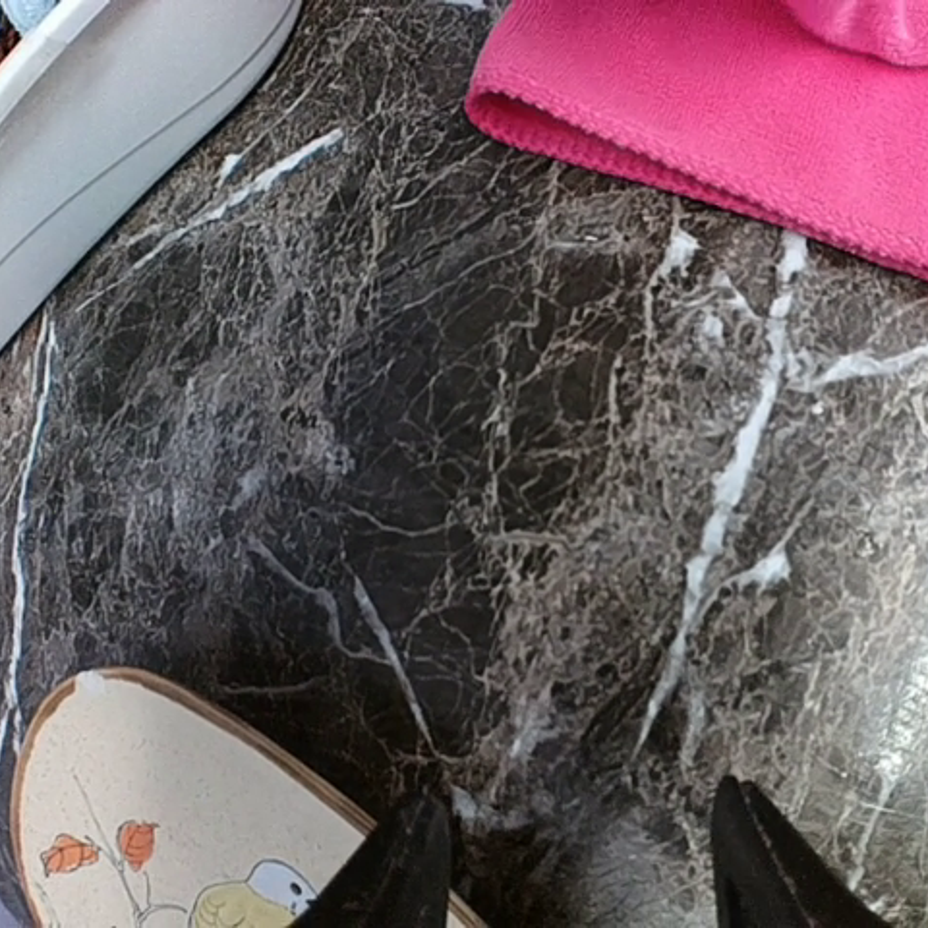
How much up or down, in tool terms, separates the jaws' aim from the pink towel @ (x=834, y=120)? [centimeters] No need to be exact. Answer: up: 11 cm
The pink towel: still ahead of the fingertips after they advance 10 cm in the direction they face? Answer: no
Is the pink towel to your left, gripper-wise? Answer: no
